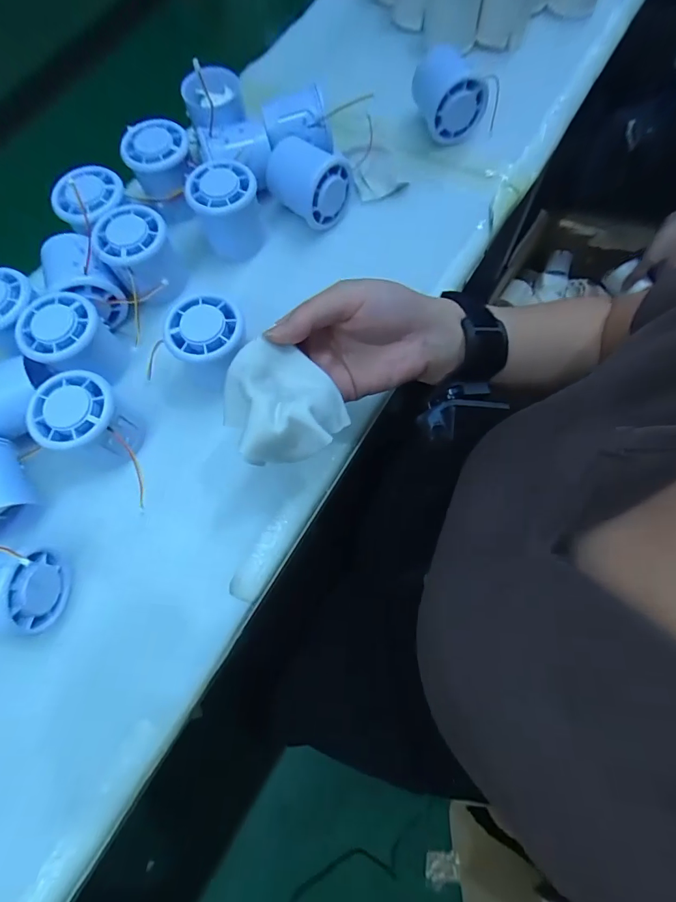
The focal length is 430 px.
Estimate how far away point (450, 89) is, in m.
0.380
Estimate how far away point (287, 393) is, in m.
0.221
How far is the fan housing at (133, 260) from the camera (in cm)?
35.0
